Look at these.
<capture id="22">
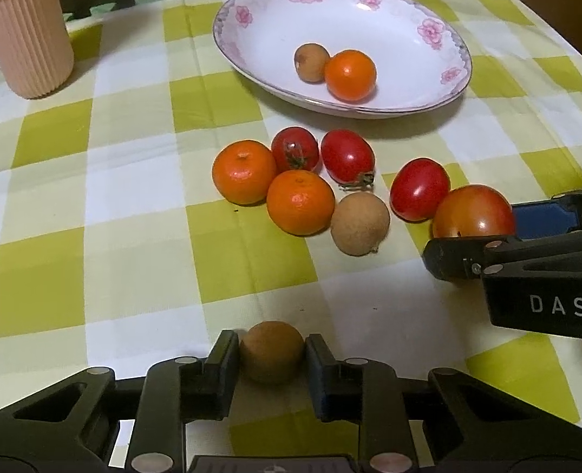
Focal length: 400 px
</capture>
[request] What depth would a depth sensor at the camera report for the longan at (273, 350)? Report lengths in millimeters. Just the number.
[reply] 141
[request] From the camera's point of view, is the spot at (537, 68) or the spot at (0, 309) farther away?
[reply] spot at (537, 68)
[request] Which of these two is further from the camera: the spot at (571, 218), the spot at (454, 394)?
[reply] spot at (571, 218)
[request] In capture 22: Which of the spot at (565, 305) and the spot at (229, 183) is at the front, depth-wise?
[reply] spot at (565, 305)
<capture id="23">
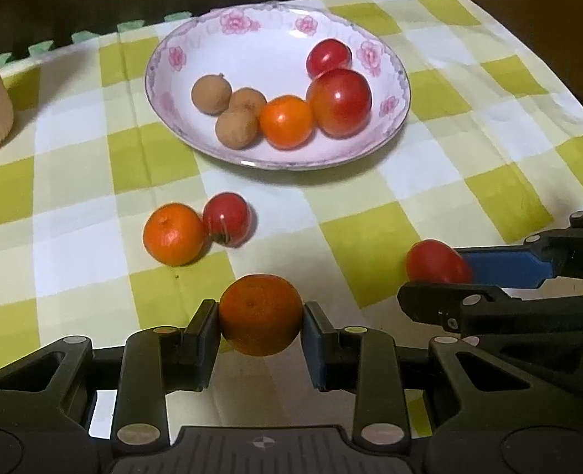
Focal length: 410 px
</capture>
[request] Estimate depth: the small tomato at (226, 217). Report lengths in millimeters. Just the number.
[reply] 211
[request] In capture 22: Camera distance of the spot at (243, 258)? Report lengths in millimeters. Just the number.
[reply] 192
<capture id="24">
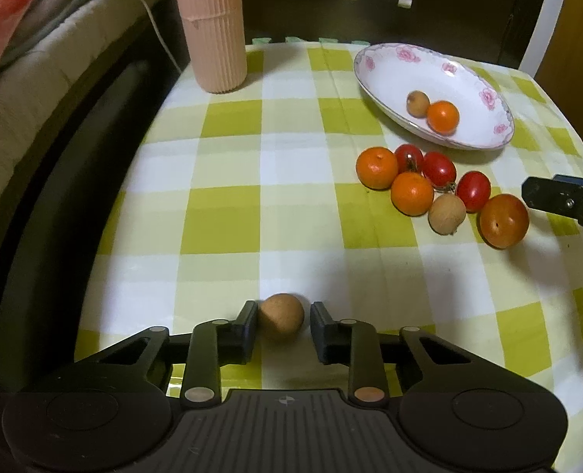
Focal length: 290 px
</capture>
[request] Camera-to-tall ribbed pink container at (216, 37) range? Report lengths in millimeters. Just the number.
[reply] 209
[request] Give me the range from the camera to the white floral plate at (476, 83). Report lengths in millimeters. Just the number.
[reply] 258
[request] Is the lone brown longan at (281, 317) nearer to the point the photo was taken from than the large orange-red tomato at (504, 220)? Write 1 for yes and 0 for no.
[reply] 1
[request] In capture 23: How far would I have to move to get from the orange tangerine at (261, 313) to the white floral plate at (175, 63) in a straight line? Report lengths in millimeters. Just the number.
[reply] 215
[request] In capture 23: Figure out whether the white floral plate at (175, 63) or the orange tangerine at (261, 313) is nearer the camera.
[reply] orange tangerine
